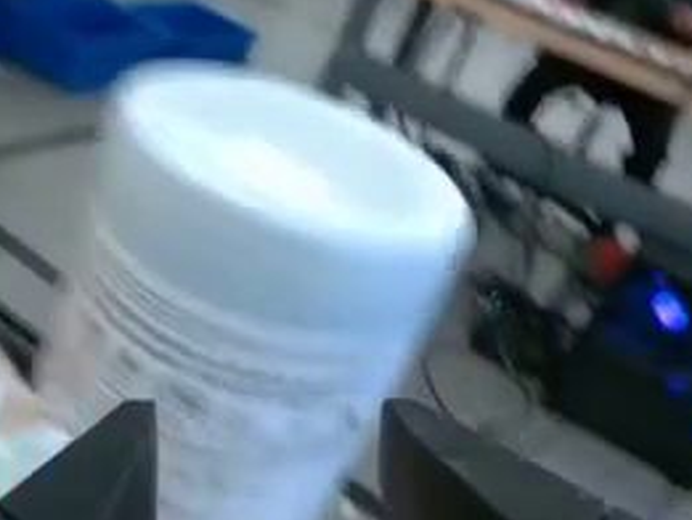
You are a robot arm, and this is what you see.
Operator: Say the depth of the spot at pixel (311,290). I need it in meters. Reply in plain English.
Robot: 0.208 meters, roughly.
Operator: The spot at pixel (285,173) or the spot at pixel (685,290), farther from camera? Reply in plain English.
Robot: I think the spot at pixel (685,290).
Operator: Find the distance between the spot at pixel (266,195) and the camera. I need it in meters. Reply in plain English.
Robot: I'd estimate 0.206 meters.
